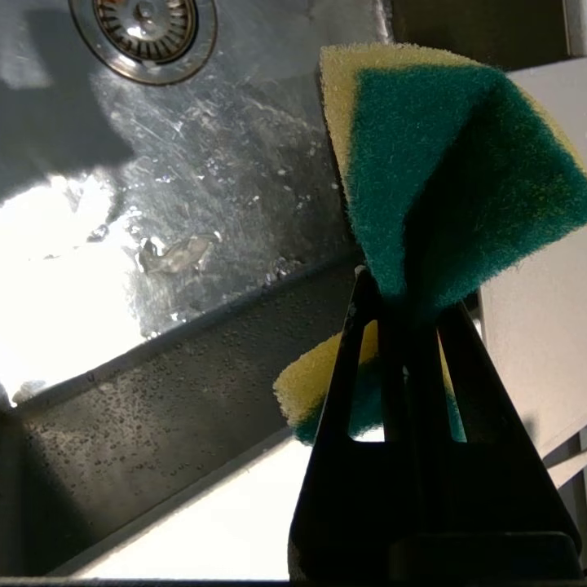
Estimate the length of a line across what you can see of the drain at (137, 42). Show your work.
True span ≈ 10.3 cm
Endpoints: (86, 42), (214, 42)
Span in the image = 214 − 86 = 128 px
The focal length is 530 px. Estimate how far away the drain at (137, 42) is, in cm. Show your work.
Distance = focal length × true span / span in the image = 530 × 10.3 / 128 = 42.6 cm
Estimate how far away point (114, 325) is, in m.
0.464
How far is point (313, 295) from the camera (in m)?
0.514
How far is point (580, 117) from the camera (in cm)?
41.4
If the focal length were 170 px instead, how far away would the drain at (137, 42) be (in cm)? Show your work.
Distance = focal length × true span / span in the image = 170 × 10.3 / 128 = 13.7 cm
